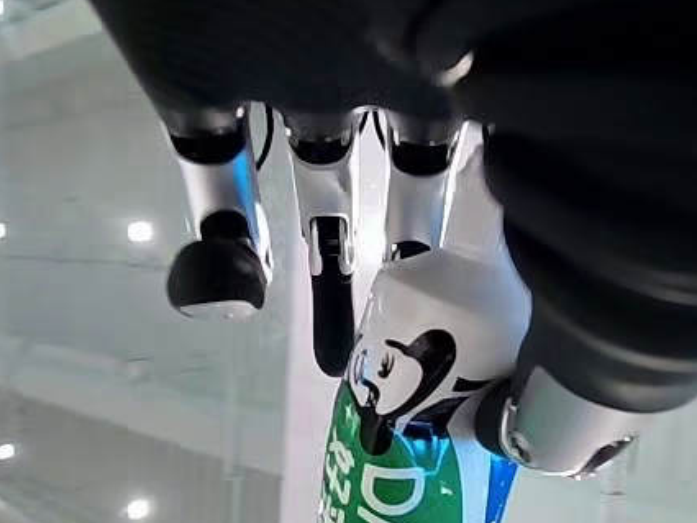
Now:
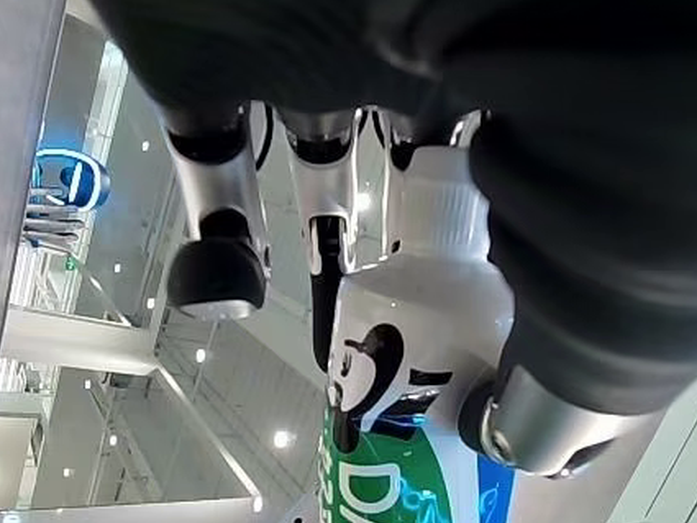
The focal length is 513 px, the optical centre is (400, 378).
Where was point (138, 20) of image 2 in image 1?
on the gripper
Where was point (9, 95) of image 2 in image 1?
out of view
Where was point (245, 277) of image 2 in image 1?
on the gripper
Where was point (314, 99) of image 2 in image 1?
on the gripper
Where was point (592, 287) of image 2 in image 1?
on the gripper
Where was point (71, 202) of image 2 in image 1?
out of view
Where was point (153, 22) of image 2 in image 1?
on the gripper
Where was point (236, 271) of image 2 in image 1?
on the gripper
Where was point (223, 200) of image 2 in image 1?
on the gripper
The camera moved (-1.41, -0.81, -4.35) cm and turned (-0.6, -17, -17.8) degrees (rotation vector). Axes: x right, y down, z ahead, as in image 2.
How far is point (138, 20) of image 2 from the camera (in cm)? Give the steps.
In image 1: it moves with the camera, so can't triangulate
Estimated depth ≈ 6.7 cm
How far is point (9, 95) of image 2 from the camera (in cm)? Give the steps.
In image 1: out of view, so can't triangulate
Estimated depth ≈ 38.7 cm
